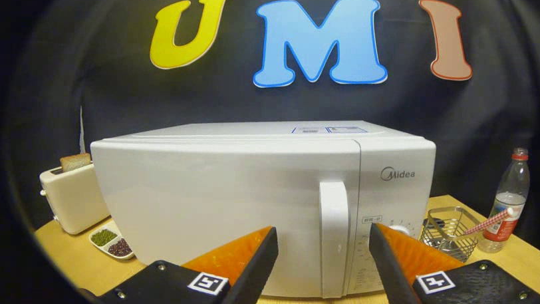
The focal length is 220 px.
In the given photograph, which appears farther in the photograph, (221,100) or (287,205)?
(221,100)

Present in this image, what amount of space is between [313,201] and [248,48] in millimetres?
510

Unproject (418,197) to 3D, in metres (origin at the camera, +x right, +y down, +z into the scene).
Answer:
(0.120, 0.046, 0.146)

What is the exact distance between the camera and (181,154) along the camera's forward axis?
171 mm

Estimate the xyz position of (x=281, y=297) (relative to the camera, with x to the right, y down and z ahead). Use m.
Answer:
(-0.001, 0.226, 0.235)

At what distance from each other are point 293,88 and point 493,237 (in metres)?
0.554

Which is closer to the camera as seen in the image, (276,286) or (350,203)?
(350,203)

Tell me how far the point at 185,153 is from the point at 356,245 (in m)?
0.170

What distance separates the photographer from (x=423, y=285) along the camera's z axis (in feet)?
0.177

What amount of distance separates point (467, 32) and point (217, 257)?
0.753 meters

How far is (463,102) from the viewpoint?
0.375m

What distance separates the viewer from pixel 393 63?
41.8cm

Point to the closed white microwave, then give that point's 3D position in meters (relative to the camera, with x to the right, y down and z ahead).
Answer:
[213,200], at (-0.050, 0.046, 0.177)

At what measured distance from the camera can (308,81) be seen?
1.598ft

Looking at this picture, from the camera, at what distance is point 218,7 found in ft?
1.698

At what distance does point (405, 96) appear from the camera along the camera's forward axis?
1.391 feet

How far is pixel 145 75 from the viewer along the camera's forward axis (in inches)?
23.75

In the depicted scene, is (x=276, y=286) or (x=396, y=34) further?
(x=396, y=34)
